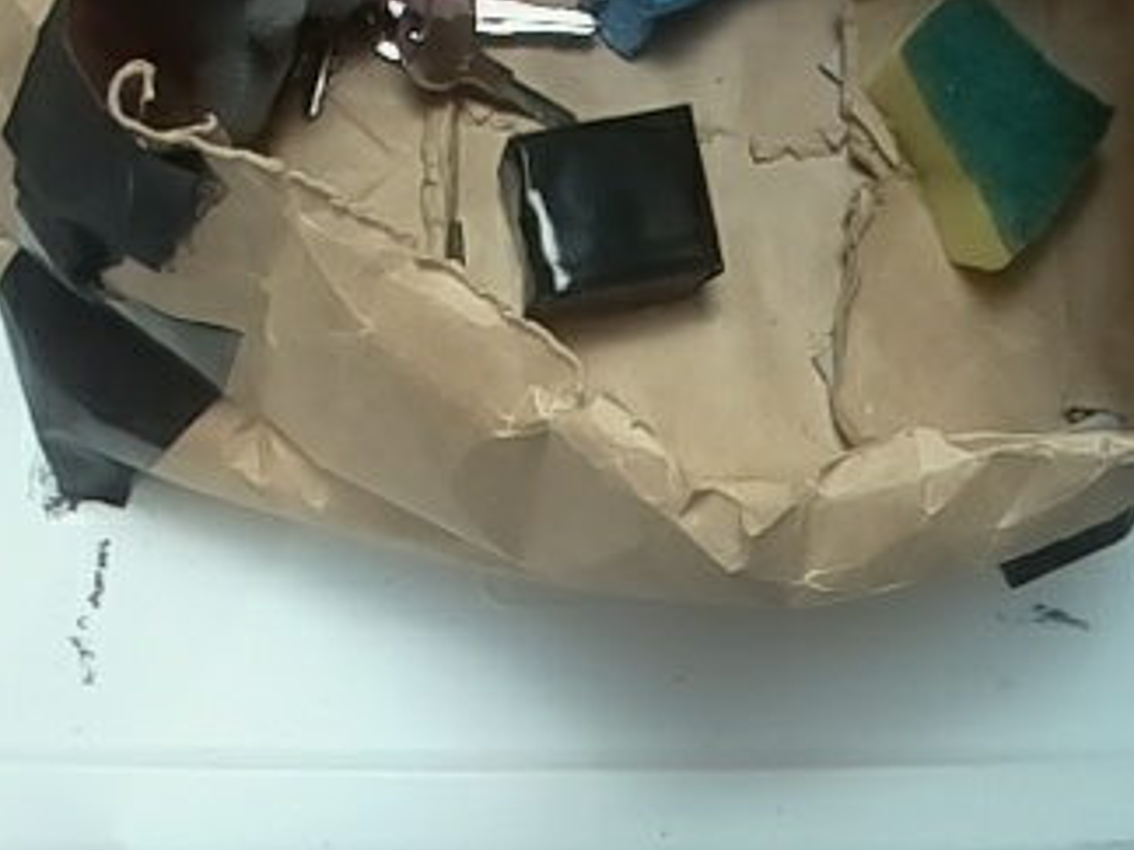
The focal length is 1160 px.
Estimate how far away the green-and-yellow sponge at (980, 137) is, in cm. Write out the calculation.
Physical span ≈ 5.3 cm
Edges: (891, 56), (1059, 209)
Span in the image = √((1059 − 891)² + (209 − 56)²) = 227 px
Distance = focal length × physical span / span in the image = 1160 × 5.3 / 227 = 27.1 cm
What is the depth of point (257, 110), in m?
0.28
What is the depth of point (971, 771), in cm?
27.5
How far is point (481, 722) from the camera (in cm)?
27.8
